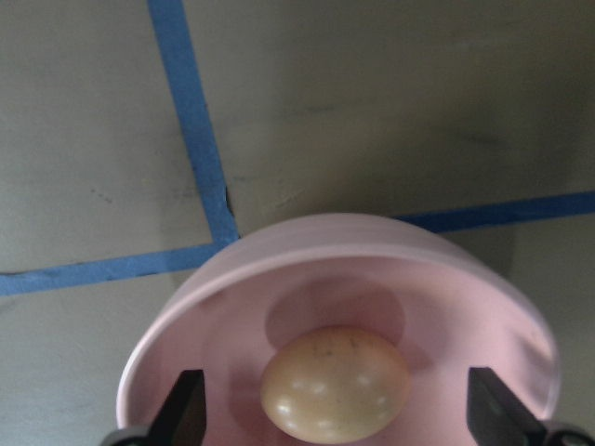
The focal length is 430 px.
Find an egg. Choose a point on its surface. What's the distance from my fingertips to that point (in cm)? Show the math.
Where the fingertips would meet: at (333, 378), depth ≈ 16.0 cm
Egg: at (336, 386), depth ≈ 15.3 cm
Forward = object depth - fingertip depth = 15.3 - 16.0 = -0.7 cm
Right of the fingertips ≈ 0.0 cm
Down from the fingertips ≈ 0.0 cm
Straight-line distance = sqrt(forward^2 + right^2 + down^2) = sqrt((-0.7)^2 + 0.0^2 + 0.0^2) = 0.7 cm
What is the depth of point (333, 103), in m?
0.14
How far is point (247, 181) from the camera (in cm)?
15.1
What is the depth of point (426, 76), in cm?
13.7
